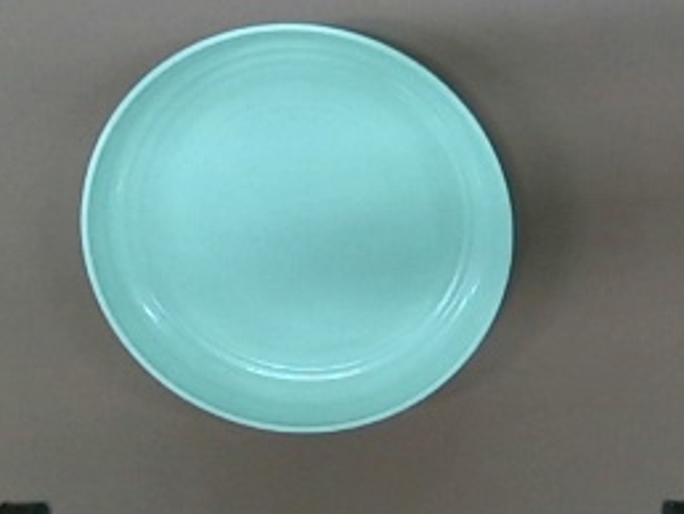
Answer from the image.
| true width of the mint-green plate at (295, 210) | 19.7 centimetres. |
